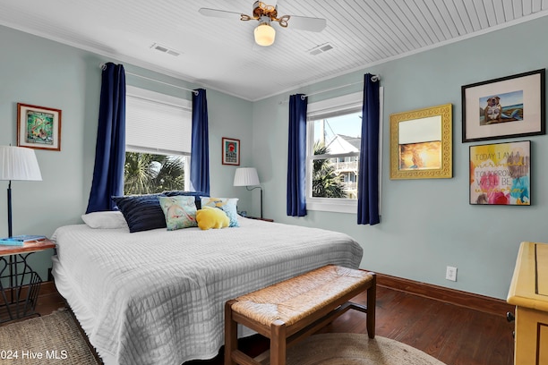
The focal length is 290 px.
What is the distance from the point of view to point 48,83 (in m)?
2.79

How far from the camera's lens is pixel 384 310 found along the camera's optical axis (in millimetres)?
2567

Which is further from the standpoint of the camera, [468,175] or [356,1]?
[468,175]

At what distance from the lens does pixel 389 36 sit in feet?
9.04

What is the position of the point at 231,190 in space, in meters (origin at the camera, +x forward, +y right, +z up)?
(4.45, -0.66, -0.12)

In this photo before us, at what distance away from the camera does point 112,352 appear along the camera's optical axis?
4.18 feet

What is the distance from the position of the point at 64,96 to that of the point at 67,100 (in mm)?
46

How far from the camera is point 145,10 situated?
7.72 feet

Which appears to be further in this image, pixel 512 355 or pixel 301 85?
pixel 301 85

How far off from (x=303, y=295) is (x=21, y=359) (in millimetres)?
1765

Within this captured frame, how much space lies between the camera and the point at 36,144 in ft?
8.92

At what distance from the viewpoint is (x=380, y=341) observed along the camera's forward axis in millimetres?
2028

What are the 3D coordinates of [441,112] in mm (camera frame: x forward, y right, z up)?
(2833, 1649, 691)

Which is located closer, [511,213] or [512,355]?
[512,355]

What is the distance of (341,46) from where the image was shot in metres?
2.99

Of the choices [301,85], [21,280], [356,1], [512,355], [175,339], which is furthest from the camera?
[301,85]

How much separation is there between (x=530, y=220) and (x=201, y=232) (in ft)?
9.09

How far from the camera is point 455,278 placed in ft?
9.04

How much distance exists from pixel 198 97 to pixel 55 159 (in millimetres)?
1802

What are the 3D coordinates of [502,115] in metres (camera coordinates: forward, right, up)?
(2.51, 1.99, 0.58)

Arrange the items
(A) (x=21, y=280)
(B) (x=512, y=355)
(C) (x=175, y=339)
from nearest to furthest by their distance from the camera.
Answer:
(C) (x=175, y=339) < (B) (x=512, y=355) < (A) (x=21, y=280)

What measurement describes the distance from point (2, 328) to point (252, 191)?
3.21 m

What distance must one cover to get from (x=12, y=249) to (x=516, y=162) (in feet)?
13.4
